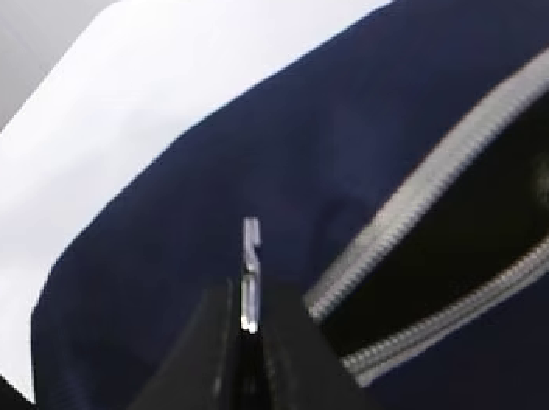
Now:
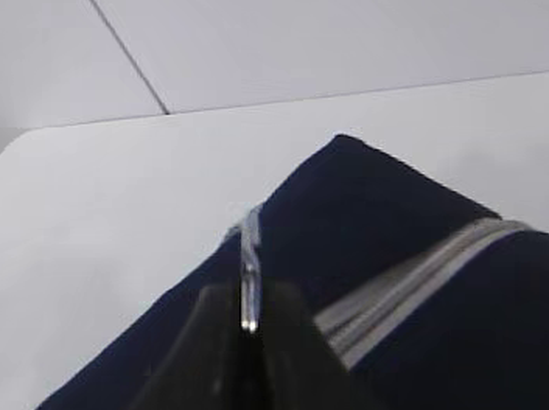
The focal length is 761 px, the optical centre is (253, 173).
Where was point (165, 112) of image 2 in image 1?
out of view
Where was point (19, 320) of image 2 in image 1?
[113, 180]
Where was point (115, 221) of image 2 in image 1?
[211, 92]
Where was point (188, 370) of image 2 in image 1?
on the gripper
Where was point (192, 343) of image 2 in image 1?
on the gripper
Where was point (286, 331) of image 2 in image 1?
on the gripper
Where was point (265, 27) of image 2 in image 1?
out of view
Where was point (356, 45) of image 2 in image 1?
out of view
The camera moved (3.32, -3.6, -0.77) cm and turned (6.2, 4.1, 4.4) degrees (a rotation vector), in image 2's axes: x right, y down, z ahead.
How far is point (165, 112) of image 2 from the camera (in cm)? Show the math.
Match in image 1: out of view, so can't triangulate
Depth ≈ 75.2 cm
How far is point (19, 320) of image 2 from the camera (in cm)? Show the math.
Match in image 1: (113, 180)
Lens distortion: small
Corrected for the turn = (113, 180) rotated by (-6.2, -4.1, -4.4) degrees = (59, 277)
Disparity in y = 277 - 320 = -43 px
Pixels from centre = 277 - 173 = 104 px
Depth = (focal length * move down - pixels from centre * move ahead) / disparity = (761 * (-3.6) - 104 * (-0.77)) / (-43) = (-2739.6 - (-80.08)) / (-43) = -2659.52 / (-43) = 61.8 cm
